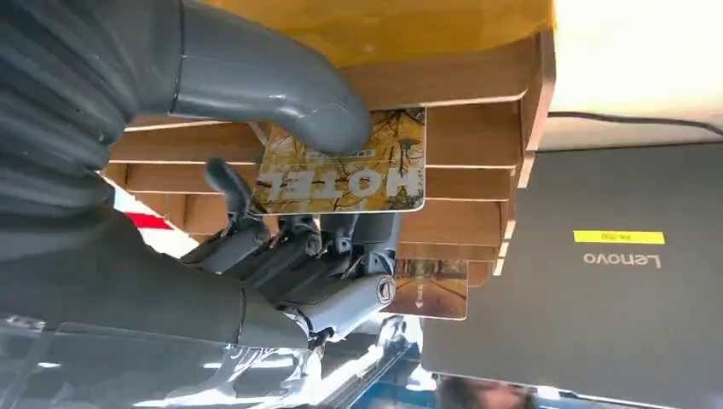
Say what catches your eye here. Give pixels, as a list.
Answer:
- yellow hotel card [341,175]

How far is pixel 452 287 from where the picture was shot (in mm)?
224
